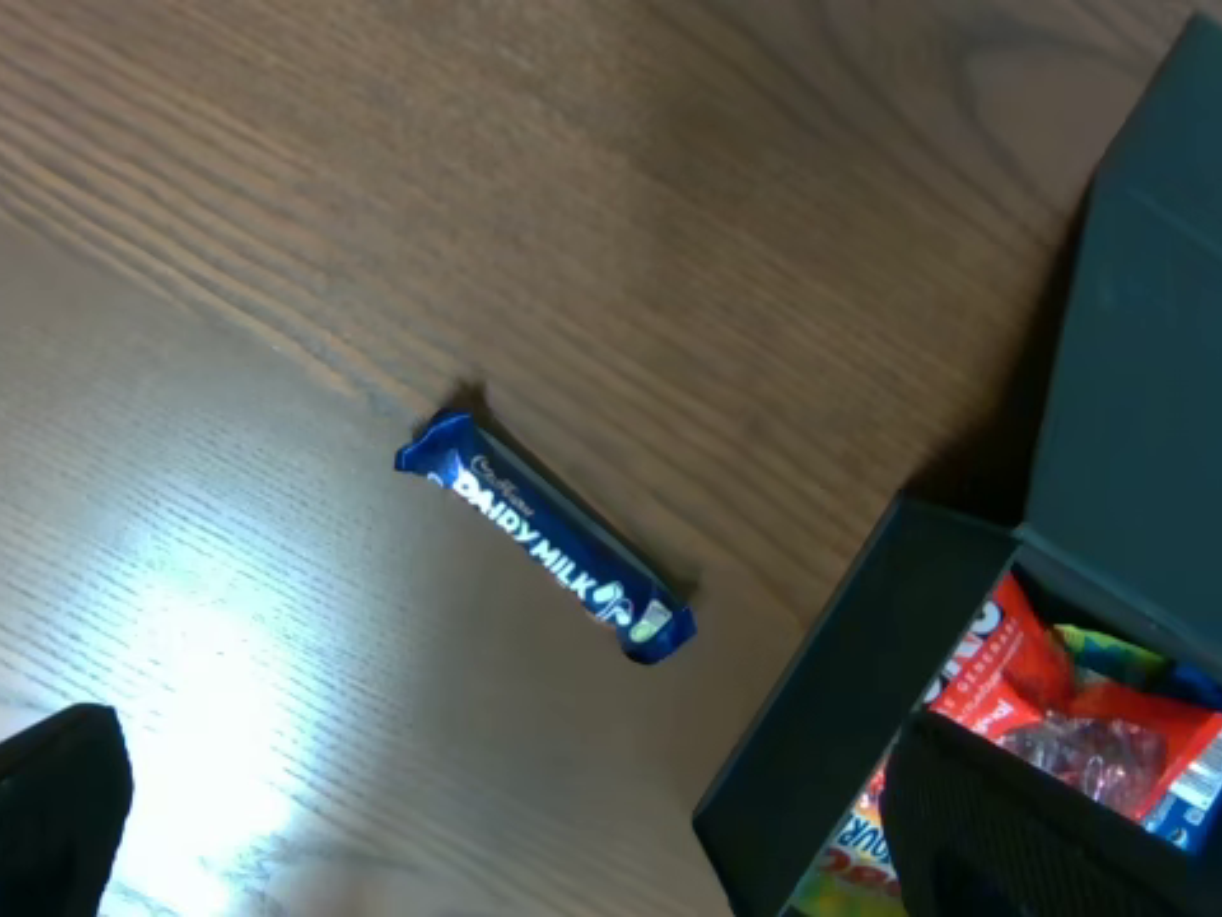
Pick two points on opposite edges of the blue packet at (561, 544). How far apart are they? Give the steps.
Actual span ~ 14.1 cm
Endpoints: (423, 433), (680, 641)
Span in pixels = sqrt((680 - 423)**2 + (641 - 433)**2) = 331 px
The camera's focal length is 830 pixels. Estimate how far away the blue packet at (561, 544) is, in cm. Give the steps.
Depth = focal length * actual span / span in pixels = 830 * 14.1 / 331 = 35.4 cm
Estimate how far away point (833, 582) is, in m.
0.377
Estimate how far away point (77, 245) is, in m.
0.336
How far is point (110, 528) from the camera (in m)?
0.354
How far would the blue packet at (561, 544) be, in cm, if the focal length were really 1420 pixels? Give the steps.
Depth = focal length * actual span / span in pixels = 1420 * 14.1 / 331 = 60.5 cm
